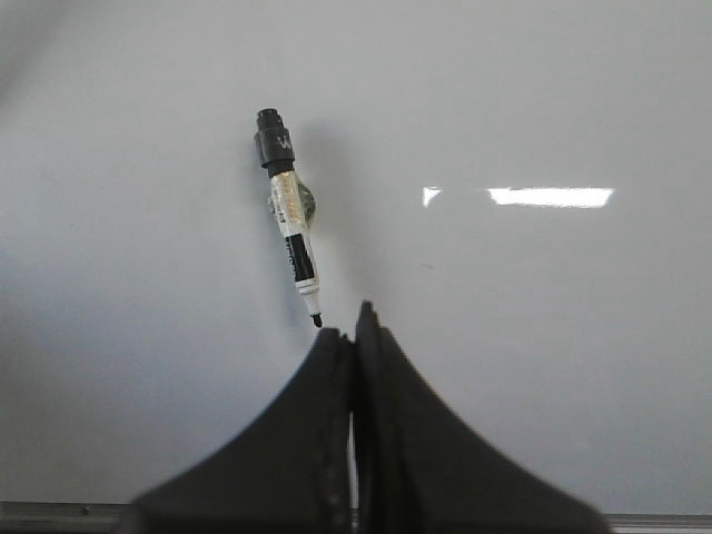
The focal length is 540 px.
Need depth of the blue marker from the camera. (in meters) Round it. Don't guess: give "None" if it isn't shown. None
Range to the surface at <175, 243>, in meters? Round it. 0.36 metres
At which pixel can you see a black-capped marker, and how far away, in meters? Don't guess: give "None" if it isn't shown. <289, 229>, 0.33 metres
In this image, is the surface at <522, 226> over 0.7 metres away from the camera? no
